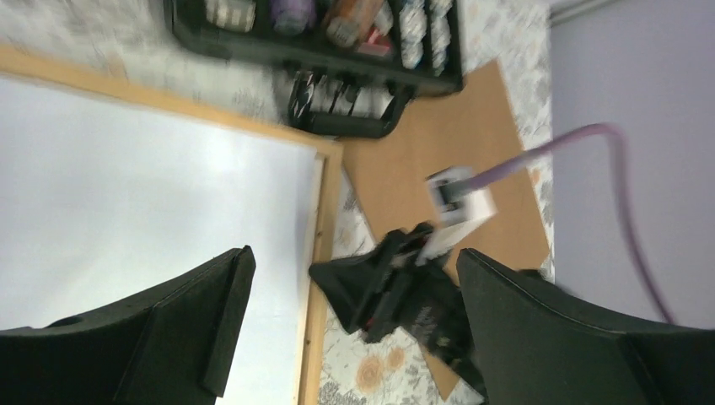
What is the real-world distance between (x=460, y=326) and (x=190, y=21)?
287mm

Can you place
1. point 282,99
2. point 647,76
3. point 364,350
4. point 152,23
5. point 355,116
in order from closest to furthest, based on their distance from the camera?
point 152,23 < point 282,99 < point 355,116 < point 364,350 < point 647,76

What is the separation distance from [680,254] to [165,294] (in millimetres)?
818

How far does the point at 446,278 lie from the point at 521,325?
186 mm

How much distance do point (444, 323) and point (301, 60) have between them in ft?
0.79

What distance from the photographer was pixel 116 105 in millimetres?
264

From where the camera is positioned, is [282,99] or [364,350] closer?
[282,99]

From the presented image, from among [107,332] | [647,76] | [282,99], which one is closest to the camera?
[107,332]

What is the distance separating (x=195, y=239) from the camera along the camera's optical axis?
29.7 centimetres

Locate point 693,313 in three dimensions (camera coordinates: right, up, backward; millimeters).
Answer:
(577, -185, -620)

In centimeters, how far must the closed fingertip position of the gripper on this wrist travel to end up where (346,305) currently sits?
18.0

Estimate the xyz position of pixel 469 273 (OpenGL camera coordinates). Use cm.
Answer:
(4.1, -2.5, -13.4)

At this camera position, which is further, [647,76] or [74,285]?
[647,76]

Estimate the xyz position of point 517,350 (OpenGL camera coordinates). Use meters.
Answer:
(0.041, -0.038, -0.094)

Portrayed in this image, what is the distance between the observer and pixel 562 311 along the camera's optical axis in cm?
7.9

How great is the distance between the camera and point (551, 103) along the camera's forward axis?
30.44 inches

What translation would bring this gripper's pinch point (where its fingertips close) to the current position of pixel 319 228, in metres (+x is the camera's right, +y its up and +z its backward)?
(-0.037, -0.003, -0.215)

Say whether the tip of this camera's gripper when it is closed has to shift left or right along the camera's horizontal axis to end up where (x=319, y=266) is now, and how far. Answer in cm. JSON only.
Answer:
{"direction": "left", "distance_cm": 3.6}

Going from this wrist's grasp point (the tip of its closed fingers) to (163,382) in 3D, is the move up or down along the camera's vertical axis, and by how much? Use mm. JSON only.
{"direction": "down", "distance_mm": 21}

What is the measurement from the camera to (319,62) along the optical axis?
0.32m

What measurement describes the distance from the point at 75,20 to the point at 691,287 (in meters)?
0.90

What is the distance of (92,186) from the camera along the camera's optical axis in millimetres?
254

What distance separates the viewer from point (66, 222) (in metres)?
0.24

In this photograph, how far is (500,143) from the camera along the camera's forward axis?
59.9 centimetres

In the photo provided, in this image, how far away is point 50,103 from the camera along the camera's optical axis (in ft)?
0.79

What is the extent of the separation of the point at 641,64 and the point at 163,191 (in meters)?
0.81
